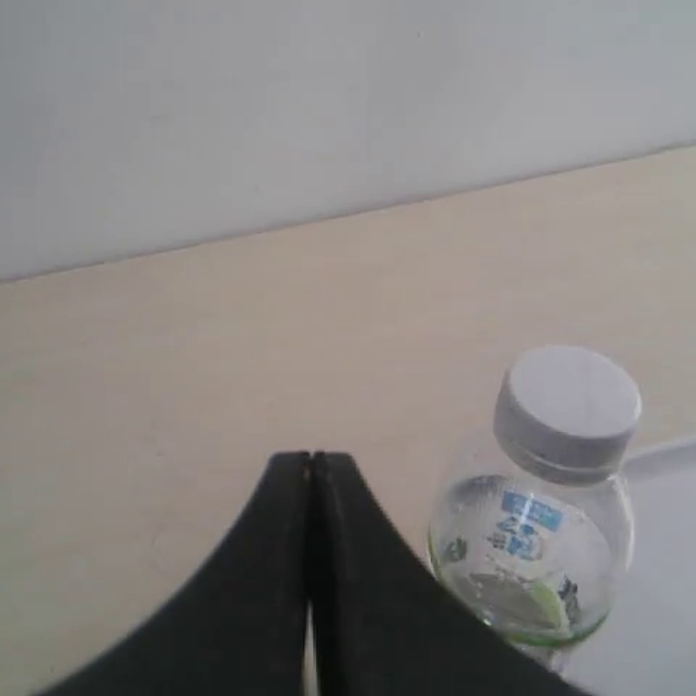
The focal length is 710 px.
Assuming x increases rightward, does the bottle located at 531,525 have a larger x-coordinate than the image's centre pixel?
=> Yes.
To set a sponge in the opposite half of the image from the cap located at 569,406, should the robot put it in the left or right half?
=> Left.
